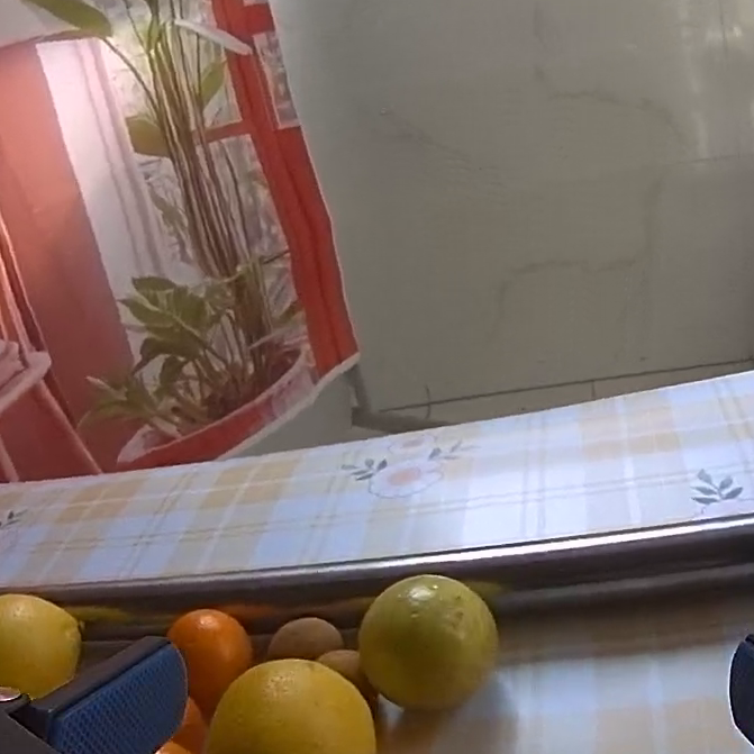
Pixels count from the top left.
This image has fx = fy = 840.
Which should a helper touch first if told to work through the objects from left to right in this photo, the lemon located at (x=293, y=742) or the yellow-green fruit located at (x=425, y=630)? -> The lemon
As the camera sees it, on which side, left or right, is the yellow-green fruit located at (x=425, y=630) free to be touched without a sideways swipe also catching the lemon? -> Right
